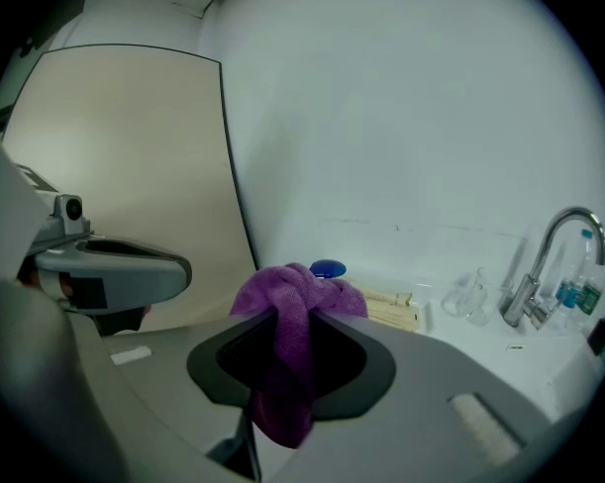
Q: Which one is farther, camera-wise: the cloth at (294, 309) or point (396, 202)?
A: Point (396, 202).
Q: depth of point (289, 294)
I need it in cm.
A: About 10.2 cm.
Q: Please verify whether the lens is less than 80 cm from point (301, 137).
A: Yes.
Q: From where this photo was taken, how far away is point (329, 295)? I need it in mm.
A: About 107 mm.
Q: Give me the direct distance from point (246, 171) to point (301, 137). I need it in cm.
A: About 26.3 cm.
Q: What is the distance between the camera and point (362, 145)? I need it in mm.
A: About 287 mm.
